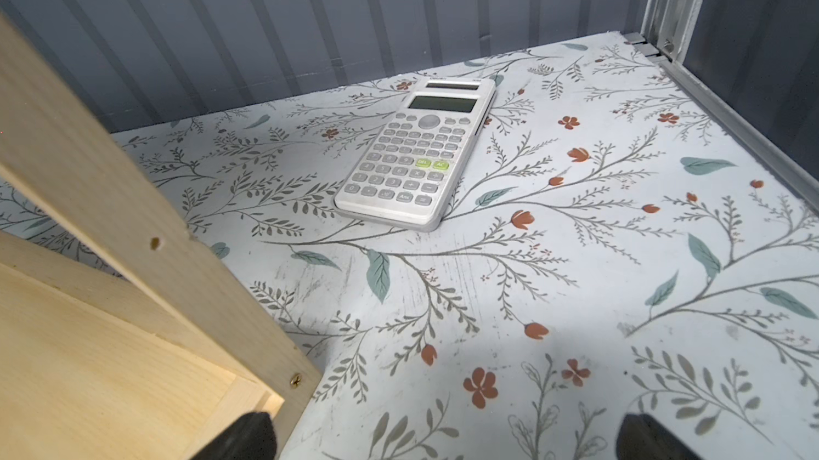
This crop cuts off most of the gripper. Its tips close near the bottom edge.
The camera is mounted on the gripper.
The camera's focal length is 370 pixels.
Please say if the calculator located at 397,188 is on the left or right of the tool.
left
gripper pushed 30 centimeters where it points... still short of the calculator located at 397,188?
no
